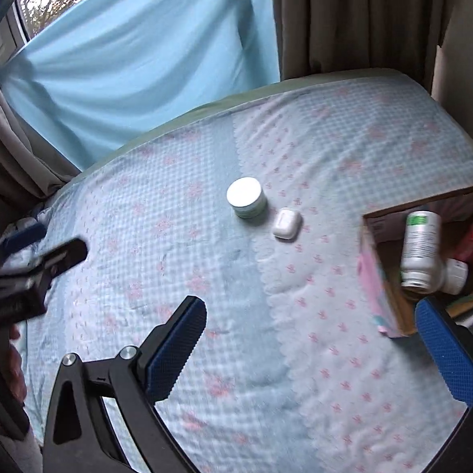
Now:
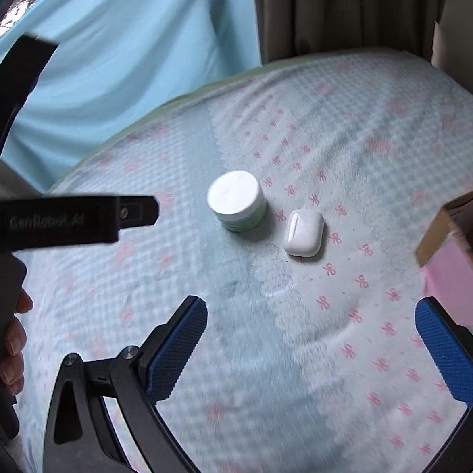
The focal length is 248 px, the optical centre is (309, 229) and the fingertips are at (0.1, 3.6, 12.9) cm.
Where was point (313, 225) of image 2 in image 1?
[292, 219]
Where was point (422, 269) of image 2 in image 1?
[359, 256]
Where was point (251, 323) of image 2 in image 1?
[245, 277]
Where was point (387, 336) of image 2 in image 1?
[329, 297]
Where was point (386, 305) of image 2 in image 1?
[331, 277]
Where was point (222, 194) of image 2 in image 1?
[235, 192]
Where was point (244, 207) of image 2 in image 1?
[249, 203]
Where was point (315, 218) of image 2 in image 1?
[294, 215]
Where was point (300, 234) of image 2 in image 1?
[283, 224]
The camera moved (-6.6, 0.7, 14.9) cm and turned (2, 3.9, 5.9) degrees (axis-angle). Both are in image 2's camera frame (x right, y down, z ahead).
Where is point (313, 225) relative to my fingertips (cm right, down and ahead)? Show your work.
In image 1: (292, 219)
Lens distortion: small
Corrected for the turn = (292, 219) rotated by (-2, -3.9, -5.9) degrees = (274, 230)
Parallax in x = 274 - 313 = -39 px
Pixels from centre = 274 - 309 = -35 px
Depth = (focal length * move right - pixels from centre * move ahead) / parallax = (248 * (-6.6) - (-35) * 14.9) / (-39) = (-1636.8 - (-521.5)) / (-39) = -1115.3 / (-39) = 28.6 cm
Right of the camera = (x - centre x) * depth / focal length = (313 - 309) * 28.6 / 248 = 0.5 cm
Down from the camera = (y - centre y) * depth / focal length = (225 - 229) * 28.6 / 248 = -0.5 cm
Offset = (right, down, depth) - fingertips = (0.5, -0.5, 28.6) - (0.1, 3.6, 12.9) = (0.4, -4.1, 15.7) cm
Between the fingers? no
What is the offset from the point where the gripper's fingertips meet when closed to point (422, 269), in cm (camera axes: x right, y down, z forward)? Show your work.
In image 1: (359, 256)
Lens distortion: too large to triangulate
Depth by eye: about 25.6 cm
Right of the camera: about 12.7 cm
Down from the camera: about 4.5 cm
Offset = (right, down, depth) - fingertips = (12.7, 4.5, 25.6) - (0.1, 3.6, 12.9) = (12.6, 0.9, 12.7) cm
Between the fingers? no
